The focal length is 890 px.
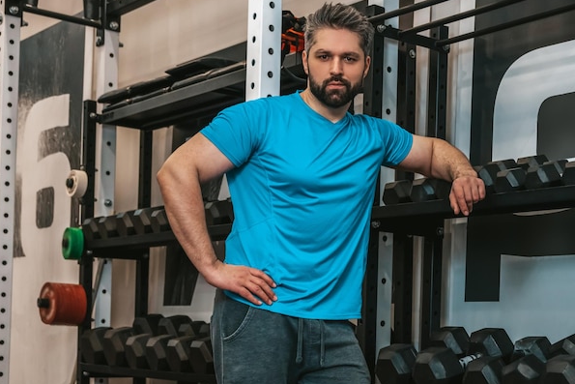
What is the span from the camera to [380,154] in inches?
87.7

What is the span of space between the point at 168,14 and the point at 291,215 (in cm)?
252

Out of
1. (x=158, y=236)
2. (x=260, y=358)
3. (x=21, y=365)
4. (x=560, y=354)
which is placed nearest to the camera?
(x=260, y=358)

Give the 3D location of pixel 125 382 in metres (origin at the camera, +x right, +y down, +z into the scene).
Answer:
(-0.78, 0.91, 4.28)

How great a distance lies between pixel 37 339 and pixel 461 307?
9.06 feet

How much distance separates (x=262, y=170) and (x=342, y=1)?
4.92 ft

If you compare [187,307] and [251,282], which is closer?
[251,282]

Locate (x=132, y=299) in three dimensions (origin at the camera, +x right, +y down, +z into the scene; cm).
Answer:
(-75, 52, 431)

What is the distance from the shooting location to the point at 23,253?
5022mm

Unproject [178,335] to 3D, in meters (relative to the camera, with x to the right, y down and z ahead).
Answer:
(-0.44, 0.57, 3.57)

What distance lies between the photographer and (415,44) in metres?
2.86

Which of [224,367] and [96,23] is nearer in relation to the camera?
[224,367]

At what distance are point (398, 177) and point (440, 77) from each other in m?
0.36

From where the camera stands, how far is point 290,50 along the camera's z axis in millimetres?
2935

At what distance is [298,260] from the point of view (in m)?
2.03

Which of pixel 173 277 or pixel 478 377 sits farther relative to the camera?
pixel 173 277

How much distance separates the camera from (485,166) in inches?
90.5

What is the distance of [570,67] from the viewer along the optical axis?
105 inches

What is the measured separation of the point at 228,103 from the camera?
138 inches

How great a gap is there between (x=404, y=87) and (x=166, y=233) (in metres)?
1.04

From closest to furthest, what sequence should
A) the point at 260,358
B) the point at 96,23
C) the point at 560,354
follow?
1. the point at 260,358
2. the point at 560,354
3. the point at 96,23

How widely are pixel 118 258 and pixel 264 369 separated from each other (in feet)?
6.91

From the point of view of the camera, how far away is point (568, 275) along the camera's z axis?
2616 millimetres
